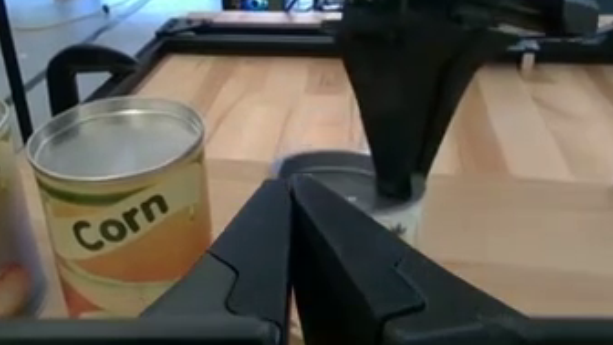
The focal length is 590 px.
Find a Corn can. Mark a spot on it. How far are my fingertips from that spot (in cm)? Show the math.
Where the fingertips would meet: pixel (284, 202), depth ~ 11.0 cm
Corn can: pixel (119, 209), depth ~ 20.7 cm
Ahead = object depth - fingertip depth = 20.7 - 11.0 = 9.7 cm
Right of the fingertips ~ -4.9 cm
Down from the fingertips ~ 1.9 cm
Total distance = sqrt(ahead**2 + right**2 + down**2) = sqrt(9.7**2 + (-4.9)**2 + 1.9**2) = 11.0 cm
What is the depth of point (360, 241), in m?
0.08
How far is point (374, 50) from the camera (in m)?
0.24
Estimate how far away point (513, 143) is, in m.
0.49
